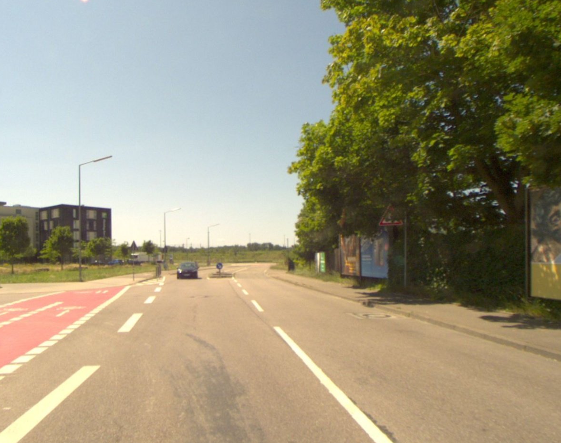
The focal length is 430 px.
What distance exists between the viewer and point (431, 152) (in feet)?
41.6

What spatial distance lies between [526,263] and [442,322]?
2717mm

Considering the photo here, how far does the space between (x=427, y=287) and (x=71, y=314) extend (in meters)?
12.2

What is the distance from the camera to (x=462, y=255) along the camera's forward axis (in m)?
14.7

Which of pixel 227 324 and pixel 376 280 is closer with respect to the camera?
pixel 227 324

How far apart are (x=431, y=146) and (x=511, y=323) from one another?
4842 millimetres

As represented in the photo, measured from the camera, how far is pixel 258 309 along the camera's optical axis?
13833 mm

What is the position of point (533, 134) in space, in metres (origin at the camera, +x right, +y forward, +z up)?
(3.61, 7.37, 1.24)

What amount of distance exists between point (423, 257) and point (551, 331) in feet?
22.2

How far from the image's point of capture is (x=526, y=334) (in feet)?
32.0

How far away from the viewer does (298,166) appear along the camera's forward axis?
50.5 ft

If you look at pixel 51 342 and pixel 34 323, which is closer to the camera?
pixel 51 342

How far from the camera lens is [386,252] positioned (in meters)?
20.2

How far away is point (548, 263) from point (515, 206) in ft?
13.2

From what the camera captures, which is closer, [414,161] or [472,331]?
[472,331]

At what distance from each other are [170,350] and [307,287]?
16.4 metres

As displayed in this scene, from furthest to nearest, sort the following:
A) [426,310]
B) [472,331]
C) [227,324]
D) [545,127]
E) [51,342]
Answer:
[426,310], [227,324], [472,331], [51,342], [545,127]

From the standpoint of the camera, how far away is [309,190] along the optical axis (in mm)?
16586

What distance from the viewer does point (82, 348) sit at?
25.2 feet

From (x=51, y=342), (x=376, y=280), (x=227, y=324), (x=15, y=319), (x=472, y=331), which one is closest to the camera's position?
(x=51, y=342)

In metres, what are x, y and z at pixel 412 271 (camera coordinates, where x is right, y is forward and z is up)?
(4.75, 17.47, -1.97)

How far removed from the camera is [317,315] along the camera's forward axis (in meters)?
13.0

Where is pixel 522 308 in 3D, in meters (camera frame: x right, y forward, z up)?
(5.77, 11.82, -2.21)
